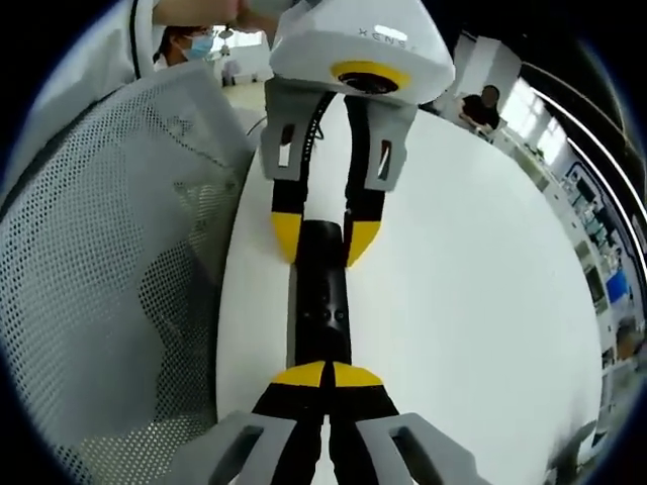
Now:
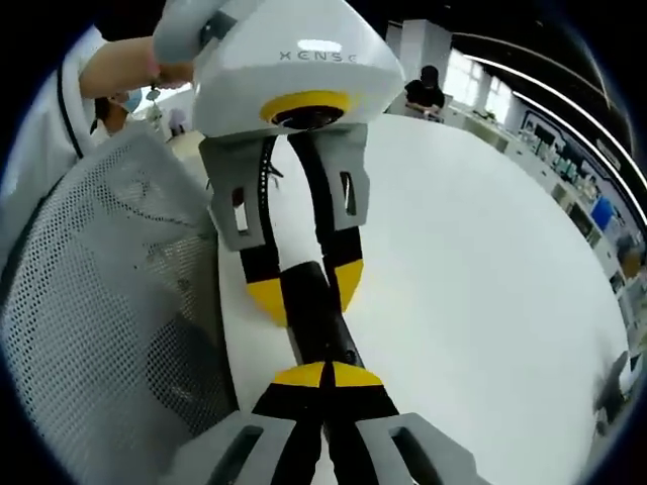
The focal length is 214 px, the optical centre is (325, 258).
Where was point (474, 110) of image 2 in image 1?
[526, 143]
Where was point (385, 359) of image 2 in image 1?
[374, 326]
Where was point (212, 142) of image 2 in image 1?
[279, 83]
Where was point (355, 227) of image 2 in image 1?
[382, 192]
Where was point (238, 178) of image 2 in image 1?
[292, 117]
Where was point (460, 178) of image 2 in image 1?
[491, 195]
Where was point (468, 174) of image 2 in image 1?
[500, 195]
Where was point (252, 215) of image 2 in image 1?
[295, 153]
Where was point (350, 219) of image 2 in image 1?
[379, 183]
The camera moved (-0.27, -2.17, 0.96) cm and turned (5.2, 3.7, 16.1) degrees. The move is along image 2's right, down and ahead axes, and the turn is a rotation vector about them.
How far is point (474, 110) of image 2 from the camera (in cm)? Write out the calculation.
Match in image 1: (526, 143)
Lens distortion: too large to triangulate
Depth by eye ≈ 268.1 cm
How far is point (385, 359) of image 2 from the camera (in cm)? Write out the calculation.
Match in image 1: (374, 326)
Lens distortion: too large to triangulate
Depth by eye ≈ 14.6 cm
